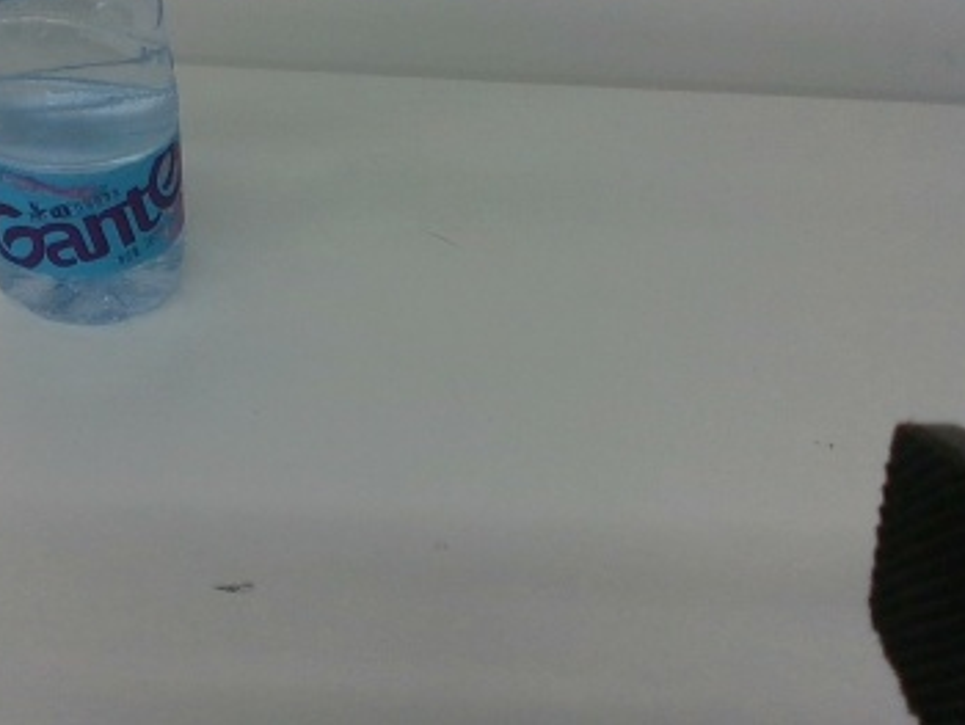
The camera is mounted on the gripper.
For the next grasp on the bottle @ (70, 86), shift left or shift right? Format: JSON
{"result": "left"}
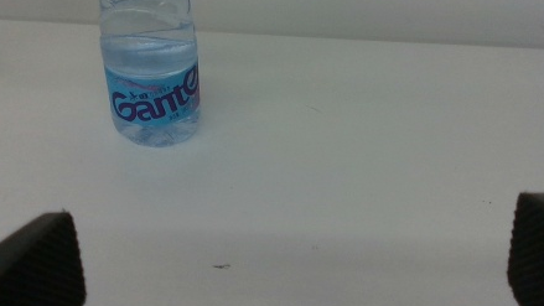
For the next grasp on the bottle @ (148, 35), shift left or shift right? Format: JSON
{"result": "left"}
